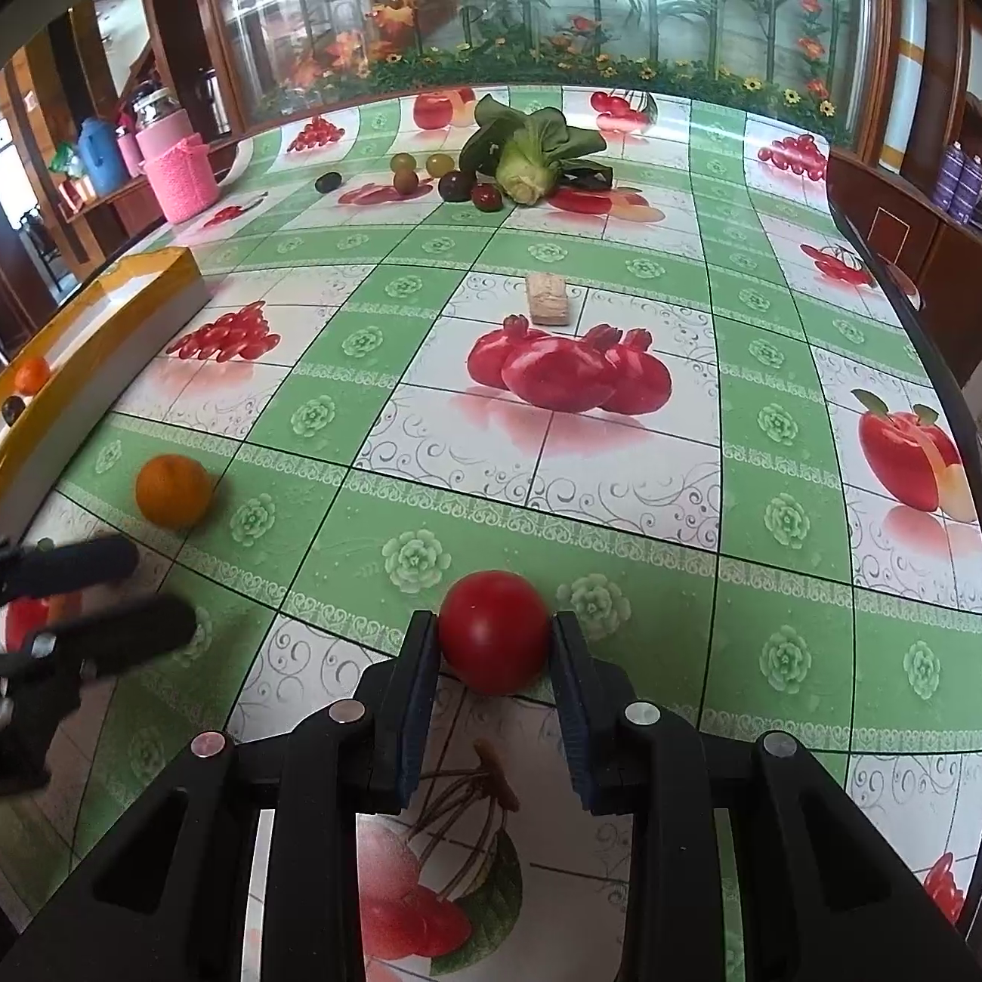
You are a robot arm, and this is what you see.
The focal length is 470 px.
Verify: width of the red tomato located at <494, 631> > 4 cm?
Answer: No.
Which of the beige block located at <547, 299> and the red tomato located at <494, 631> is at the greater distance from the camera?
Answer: The beige block is more distant.
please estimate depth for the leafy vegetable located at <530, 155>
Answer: About 26.5 cm.
